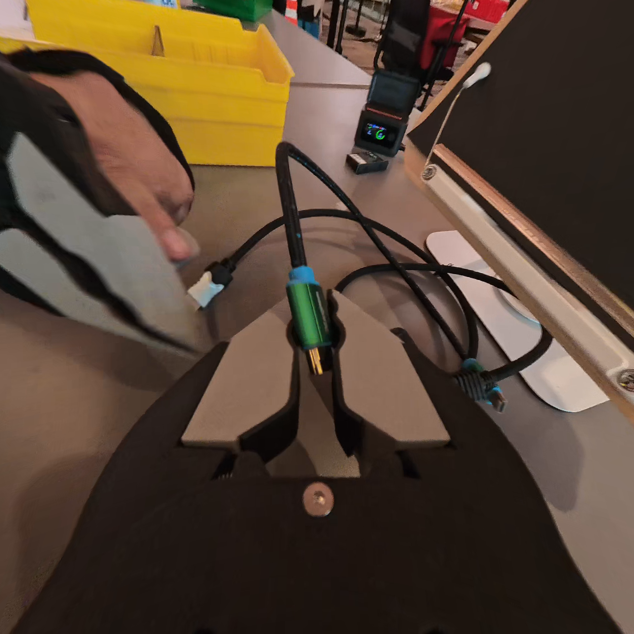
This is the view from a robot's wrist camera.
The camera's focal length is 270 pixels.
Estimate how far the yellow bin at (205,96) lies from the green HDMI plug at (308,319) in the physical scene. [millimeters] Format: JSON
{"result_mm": 312}

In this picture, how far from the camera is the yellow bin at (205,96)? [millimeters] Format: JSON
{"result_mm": 276}

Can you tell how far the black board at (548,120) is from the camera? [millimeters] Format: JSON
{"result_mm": 183}

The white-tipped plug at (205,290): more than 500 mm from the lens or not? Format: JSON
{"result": false}

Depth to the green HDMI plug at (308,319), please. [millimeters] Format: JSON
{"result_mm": 99}

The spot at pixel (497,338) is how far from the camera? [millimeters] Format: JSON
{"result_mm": 251}

